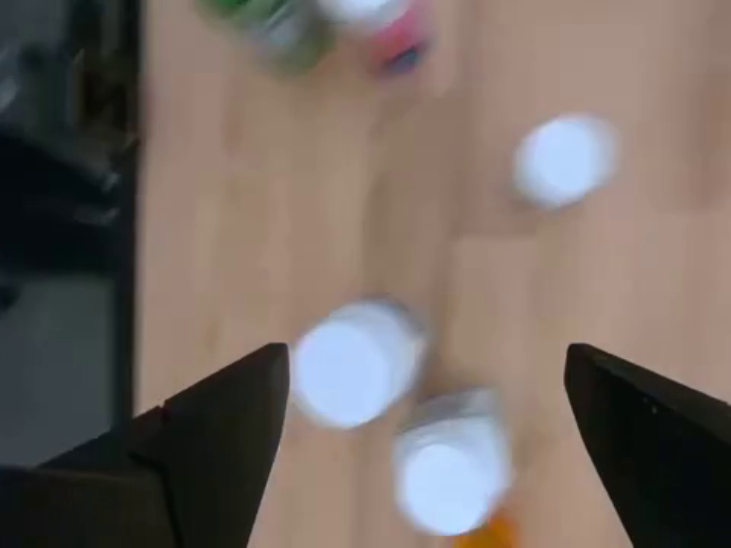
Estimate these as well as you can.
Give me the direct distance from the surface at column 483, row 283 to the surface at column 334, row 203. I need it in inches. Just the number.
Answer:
3.7
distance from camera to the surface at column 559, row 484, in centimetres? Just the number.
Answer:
26.2
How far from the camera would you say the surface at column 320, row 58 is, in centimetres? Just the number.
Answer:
27.9
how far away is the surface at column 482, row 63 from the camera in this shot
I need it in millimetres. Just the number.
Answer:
259
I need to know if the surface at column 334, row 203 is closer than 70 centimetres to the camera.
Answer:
Yes
